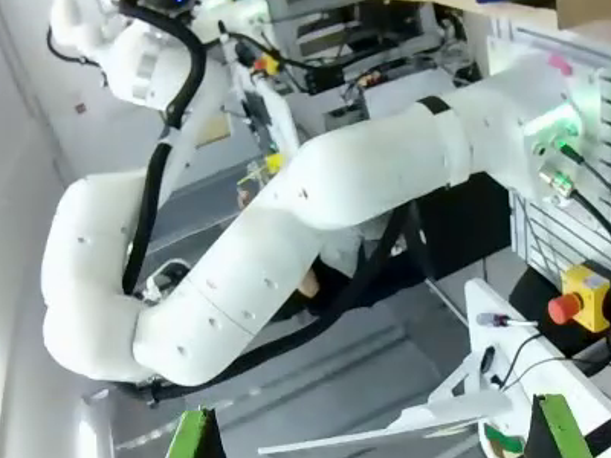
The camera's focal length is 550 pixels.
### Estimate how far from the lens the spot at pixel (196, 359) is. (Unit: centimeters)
59.8 cm

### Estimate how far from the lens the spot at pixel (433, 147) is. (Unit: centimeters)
60.3 cm

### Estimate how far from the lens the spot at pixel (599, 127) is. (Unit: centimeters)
59.3 cm

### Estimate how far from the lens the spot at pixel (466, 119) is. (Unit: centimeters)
61.6 cm

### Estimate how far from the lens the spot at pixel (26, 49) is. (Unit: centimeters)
460.1 cm

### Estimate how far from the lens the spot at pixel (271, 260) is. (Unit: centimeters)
59.7 cm

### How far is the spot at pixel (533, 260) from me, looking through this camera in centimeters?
82.5 cm

